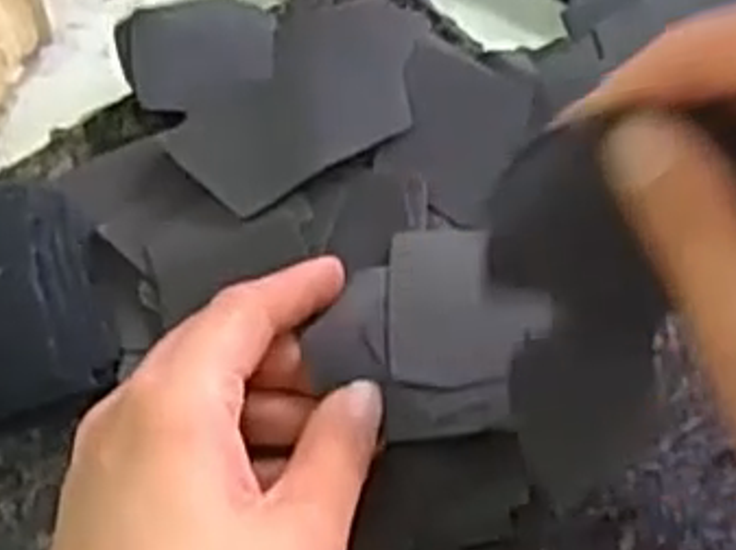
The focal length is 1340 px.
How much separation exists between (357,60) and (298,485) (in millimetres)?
161

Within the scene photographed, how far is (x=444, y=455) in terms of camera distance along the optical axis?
391mm

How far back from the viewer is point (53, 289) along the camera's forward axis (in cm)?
40.7

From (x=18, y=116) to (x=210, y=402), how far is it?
0.740 feet

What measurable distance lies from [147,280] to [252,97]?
0.234 feet

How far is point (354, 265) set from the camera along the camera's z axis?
40.2 cm

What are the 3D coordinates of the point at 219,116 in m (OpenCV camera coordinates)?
(-0.050, -0.053, 0.448)

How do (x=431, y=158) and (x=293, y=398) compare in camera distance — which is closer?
(x=293, y=398)

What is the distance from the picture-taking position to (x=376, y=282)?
0.395 m

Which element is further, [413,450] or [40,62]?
[40,62]

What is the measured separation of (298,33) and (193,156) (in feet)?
0.178

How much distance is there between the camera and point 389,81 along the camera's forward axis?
1.427ft

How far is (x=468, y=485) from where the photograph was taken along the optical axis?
393 millimetres

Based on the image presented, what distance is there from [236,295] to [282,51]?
12.0cm

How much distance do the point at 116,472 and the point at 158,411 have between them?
17 millimetres

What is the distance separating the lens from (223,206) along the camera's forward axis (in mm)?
432

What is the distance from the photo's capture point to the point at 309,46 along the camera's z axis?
442 mm

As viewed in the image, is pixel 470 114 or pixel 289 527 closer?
pixel 289 527

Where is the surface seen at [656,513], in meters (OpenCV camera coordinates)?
(0.085, 0.070, 0.400)

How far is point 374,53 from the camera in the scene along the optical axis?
0.437 meters

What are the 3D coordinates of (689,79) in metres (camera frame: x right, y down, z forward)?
(0.074, -0.045, 0.309)

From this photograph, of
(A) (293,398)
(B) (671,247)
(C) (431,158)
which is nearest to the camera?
(B) (671,247)

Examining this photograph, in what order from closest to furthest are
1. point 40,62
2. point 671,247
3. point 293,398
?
point 671,247
point 293,398
point 40,62
